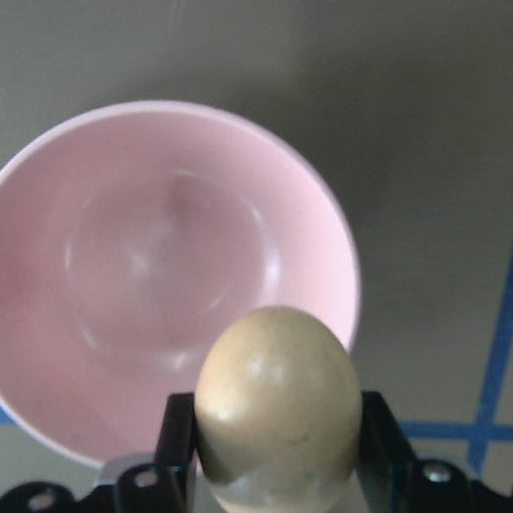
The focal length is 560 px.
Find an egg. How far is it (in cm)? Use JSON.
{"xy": [279, 389], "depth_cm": 13.1}
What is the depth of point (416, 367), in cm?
25.7
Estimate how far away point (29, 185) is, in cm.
18.6
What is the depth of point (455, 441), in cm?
26.8
